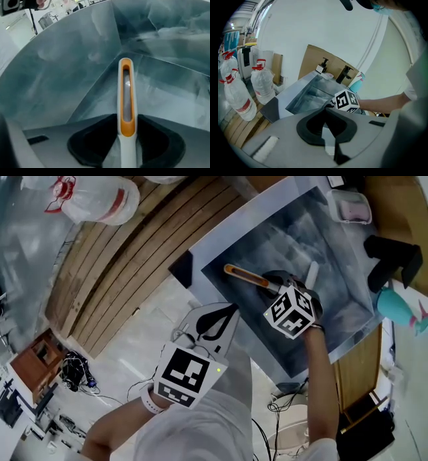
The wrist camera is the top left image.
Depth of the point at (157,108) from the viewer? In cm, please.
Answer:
10.2
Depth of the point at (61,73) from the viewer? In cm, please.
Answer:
11.1
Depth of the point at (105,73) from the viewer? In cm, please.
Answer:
17.0
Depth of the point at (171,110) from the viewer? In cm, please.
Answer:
9.0
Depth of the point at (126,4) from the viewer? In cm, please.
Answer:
9.2
